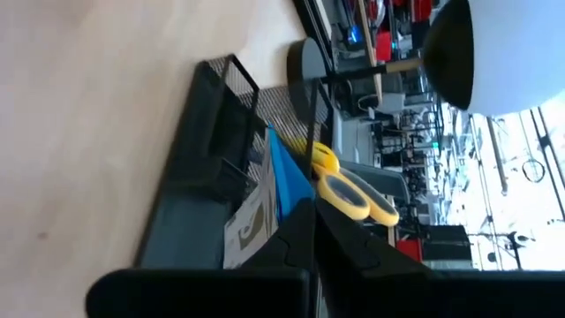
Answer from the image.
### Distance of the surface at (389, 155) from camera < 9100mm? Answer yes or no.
yes

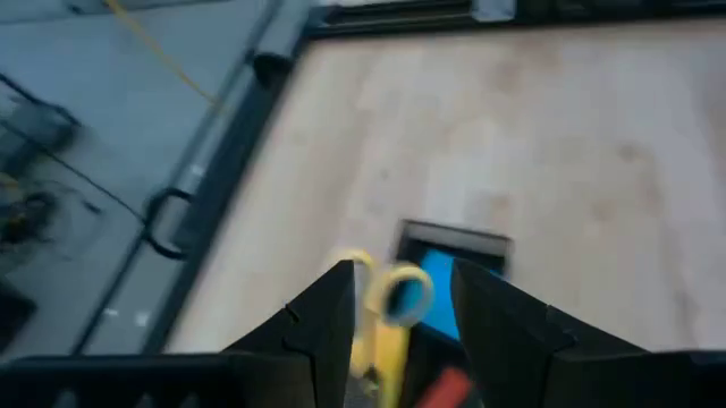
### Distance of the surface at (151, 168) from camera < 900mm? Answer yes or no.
no

